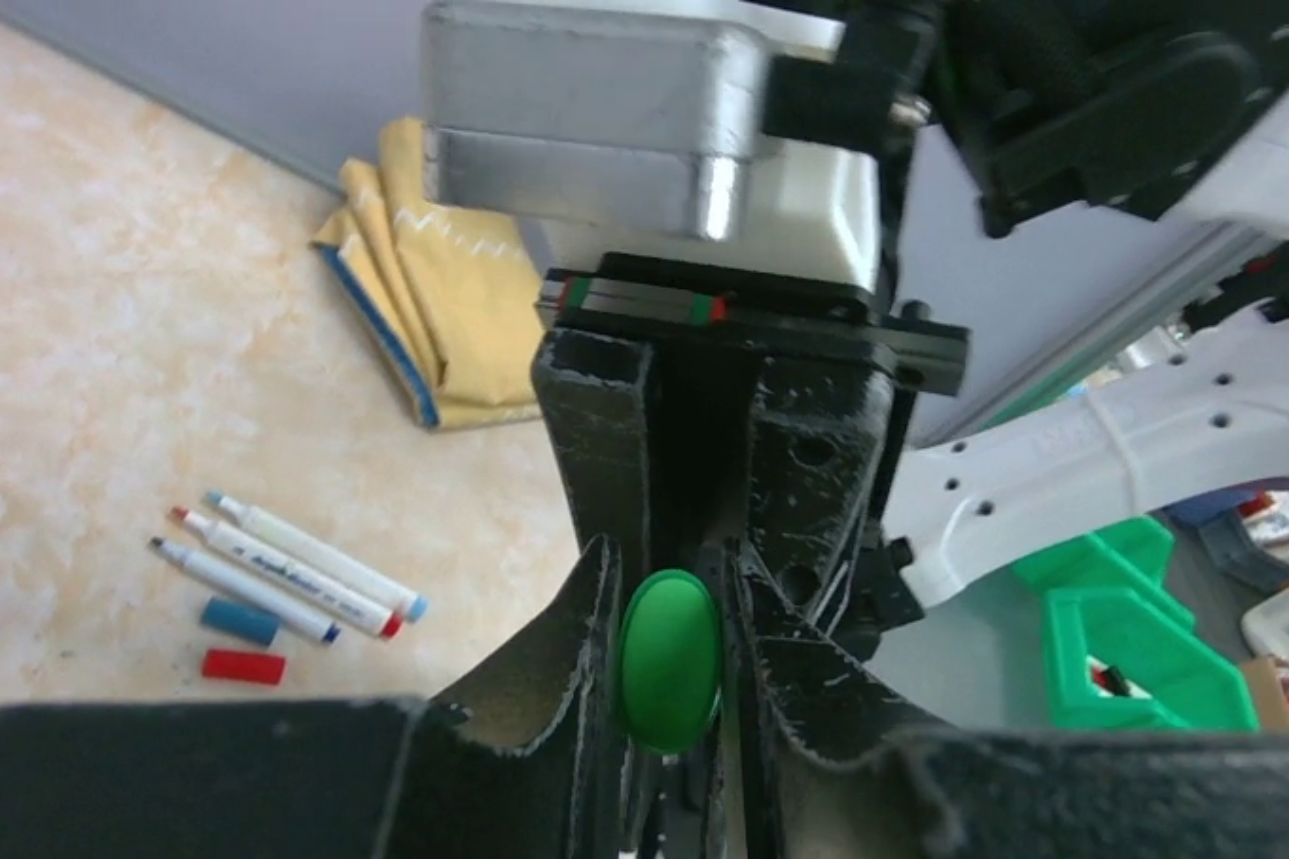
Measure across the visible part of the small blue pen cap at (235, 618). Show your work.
Real size ≈ 3.1 cm
Edge pixels: (205, 608), (276, 633)
Apparent size = √((276 - 205)² + (633 - 608)²) = 75 px
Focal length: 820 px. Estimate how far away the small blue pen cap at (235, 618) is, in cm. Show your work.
Distance = focal length × real size / apparent size = 820 × 3.1 / 75 = 33.9 cm
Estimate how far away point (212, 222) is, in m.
0.471
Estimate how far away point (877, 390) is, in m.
0.133
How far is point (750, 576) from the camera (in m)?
0.120
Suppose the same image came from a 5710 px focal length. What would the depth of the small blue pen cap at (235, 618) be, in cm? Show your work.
Distance = focal length × real size / apparent size = 5710 × 3.1 / 75 = 236.0 cm
